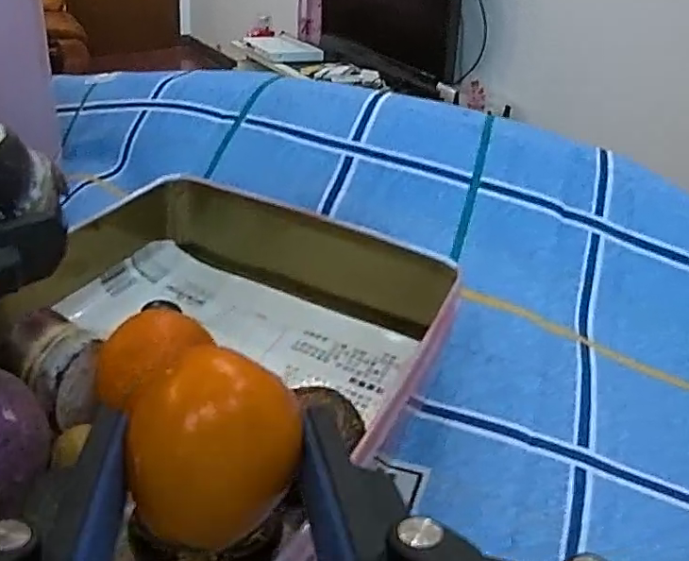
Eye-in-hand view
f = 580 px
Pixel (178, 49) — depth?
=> about 405.2 cm
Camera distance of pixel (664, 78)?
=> about 118.9 cm
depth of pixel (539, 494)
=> about 19.7 cm
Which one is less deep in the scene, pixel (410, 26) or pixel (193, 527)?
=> pixel (193, 527)
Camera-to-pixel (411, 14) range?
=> about 174.4 cm
